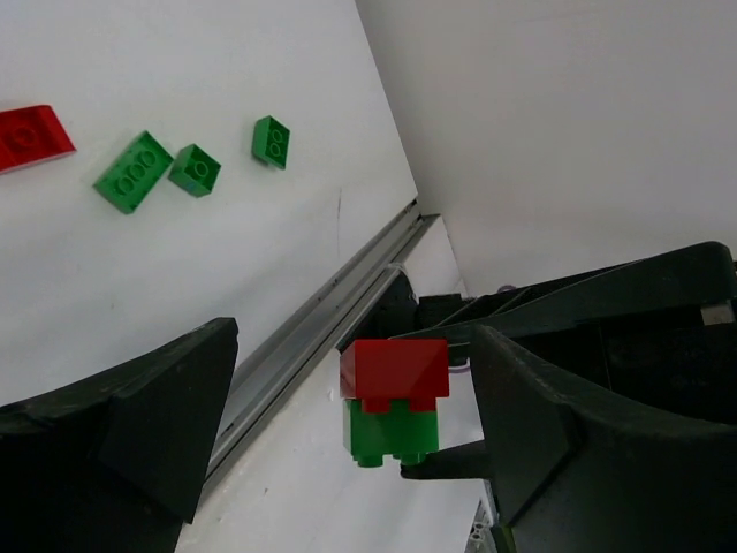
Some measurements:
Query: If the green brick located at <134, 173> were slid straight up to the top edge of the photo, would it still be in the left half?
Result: Yes
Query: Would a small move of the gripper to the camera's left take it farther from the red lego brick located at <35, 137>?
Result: No
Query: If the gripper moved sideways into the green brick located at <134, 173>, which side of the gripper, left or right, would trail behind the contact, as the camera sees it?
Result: Right
